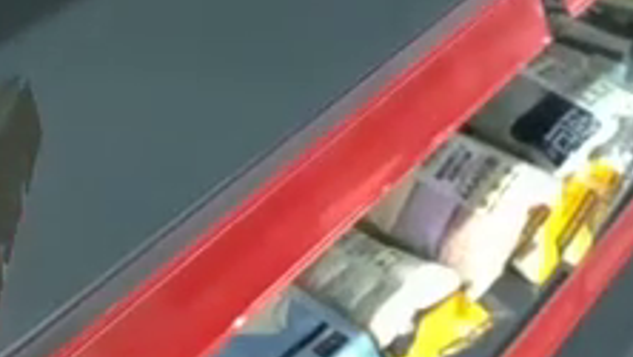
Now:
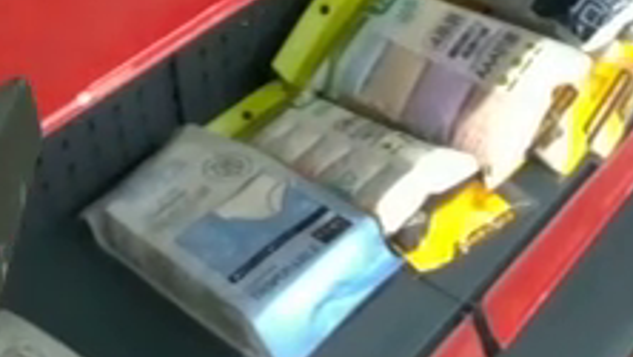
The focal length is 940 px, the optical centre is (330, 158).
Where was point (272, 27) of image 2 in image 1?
hidden
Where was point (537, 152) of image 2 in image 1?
[514, 264]
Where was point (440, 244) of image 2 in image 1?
[426, 351]
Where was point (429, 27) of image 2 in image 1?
hidden
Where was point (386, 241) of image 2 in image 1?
[379, 353]
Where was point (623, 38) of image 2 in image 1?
[592, 157]
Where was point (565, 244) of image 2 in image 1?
[538, 347]
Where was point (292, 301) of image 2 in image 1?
out of view
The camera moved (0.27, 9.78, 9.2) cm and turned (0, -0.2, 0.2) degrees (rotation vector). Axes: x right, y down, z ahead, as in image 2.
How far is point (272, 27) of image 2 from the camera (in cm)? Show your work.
Match in image 1: hidden, so can't triangulate
Depth by eye ≈ 84.2 cm
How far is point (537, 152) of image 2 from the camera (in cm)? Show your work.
Match in image 1: (514, 264)
Lens distortion: small
Corrected for the turn = (514, 264) rotated by (0, 0.2, -0.2) degrees = (518, 263)
Disparity in y = 263 − 152 = 111 px
Pixels from centre = 263 − 158 = 105 px
Depth = (focal length × move down − pixels from centre × move ahead) ÷ disparity = (940 × 9.78 − 105 × 9.2) ÷ 111 = (9193.2 − 966) ÷ 111 = 8227.2 ÷ 111 = 74.1 cm
